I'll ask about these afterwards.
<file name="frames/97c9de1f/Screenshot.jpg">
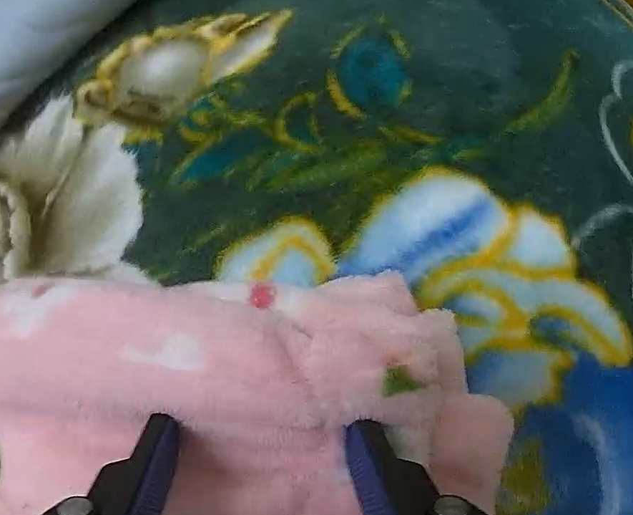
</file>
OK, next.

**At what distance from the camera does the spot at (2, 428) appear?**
about 11.3 cm

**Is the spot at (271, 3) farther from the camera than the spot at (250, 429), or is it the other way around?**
the spot at (271, 3)

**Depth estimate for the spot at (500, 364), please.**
about 13.3 cm

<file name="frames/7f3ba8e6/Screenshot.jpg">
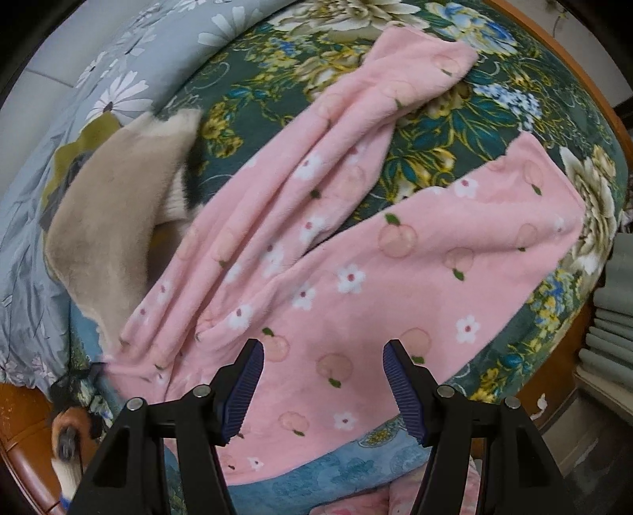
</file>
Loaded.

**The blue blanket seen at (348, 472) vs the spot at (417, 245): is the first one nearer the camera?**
no

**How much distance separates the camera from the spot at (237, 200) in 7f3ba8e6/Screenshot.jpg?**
about 26.1 cm

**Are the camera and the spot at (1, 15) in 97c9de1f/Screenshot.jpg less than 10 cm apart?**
no

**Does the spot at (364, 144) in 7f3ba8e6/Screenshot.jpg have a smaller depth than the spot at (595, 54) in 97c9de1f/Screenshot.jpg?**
no

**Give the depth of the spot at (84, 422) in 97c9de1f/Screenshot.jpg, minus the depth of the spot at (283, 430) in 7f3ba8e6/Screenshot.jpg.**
-19.9 cm

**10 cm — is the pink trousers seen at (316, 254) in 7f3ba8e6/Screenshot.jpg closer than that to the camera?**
no

